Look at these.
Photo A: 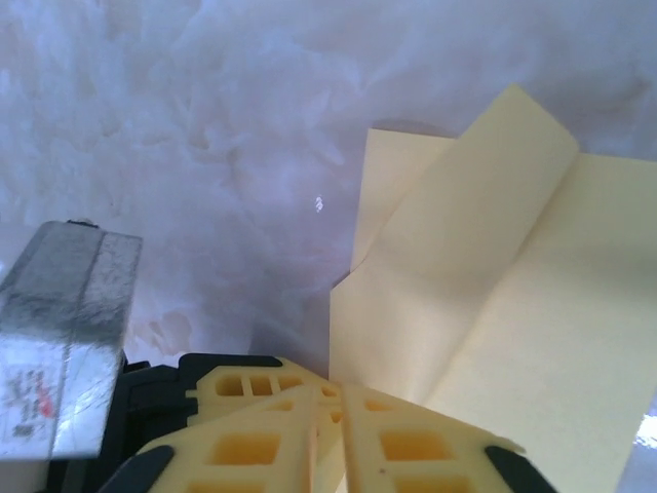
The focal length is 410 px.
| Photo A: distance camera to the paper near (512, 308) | 11.9 cm |
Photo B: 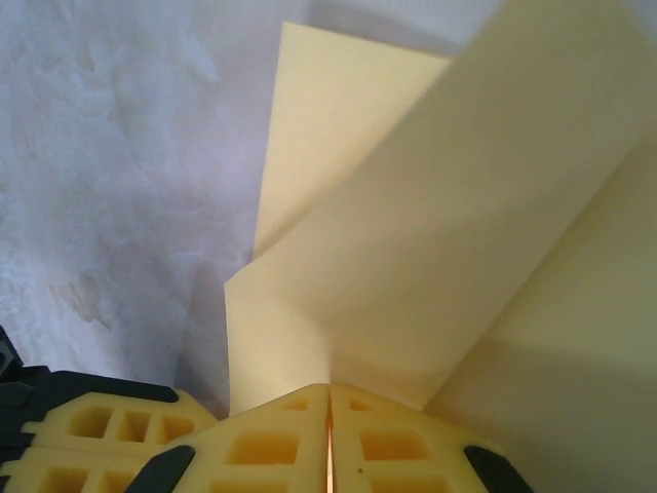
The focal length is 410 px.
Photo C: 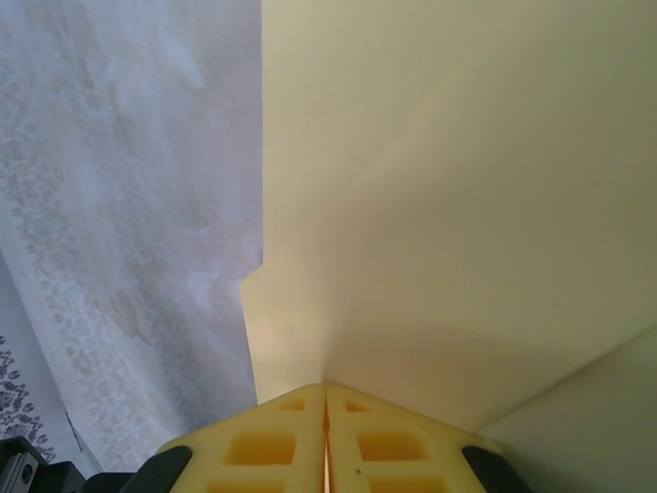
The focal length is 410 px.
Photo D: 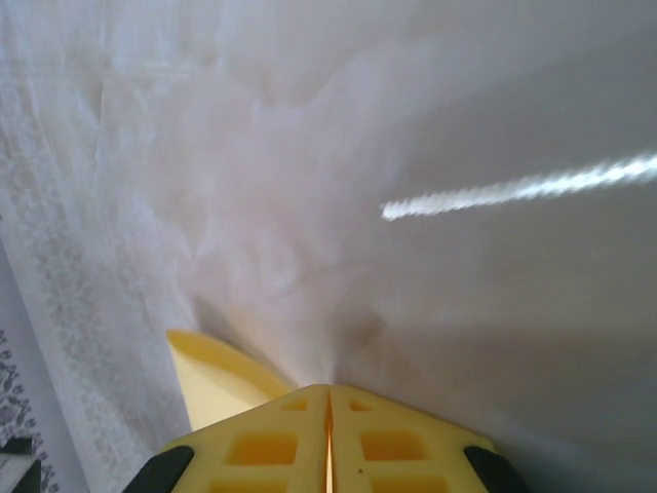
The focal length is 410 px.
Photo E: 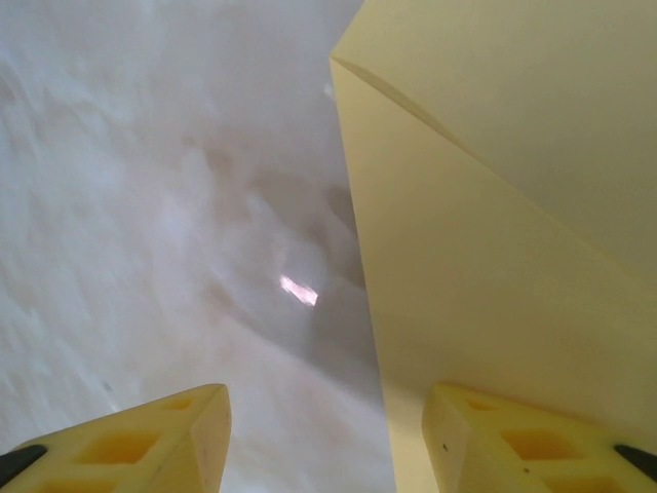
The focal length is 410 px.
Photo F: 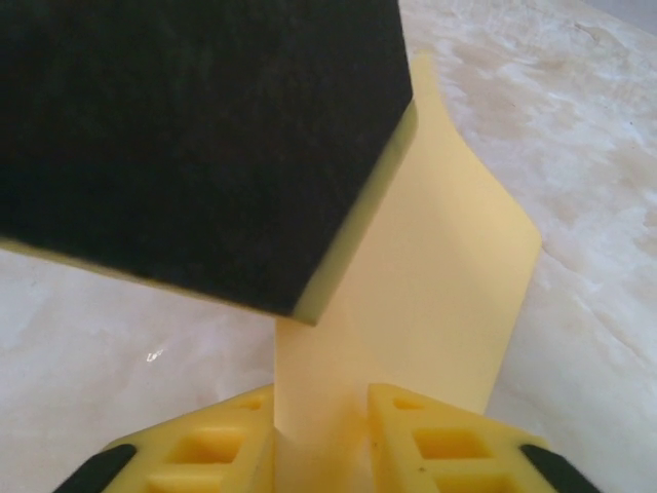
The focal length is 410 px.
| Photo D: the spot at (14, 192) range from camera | 36.0 cm |
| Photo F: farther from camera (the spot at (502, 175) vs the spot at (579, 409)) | the spot at (502, 175) |
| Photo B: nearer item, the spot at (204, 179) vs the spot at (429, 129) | the spot at (429, 129) |
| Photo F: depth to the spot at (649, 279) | 17.9 cm |
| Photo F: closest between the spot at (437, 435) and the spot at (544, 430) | the spot at (437, 435) |
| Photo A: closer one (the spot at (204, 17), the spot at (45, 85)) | the spot at (204, 17) |
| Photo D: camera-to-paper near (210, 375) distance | 11.6 cm |
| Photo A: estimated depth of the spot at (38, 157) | 26.2 cm |
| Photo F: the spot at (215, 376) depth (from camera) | 12.5 cm |
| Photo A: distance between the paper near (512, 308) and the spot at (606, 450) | 4.6 cm |
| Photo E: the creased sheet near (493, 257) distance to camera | 7.8 cm |
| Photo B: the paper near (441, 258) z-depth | 7.1 cm |
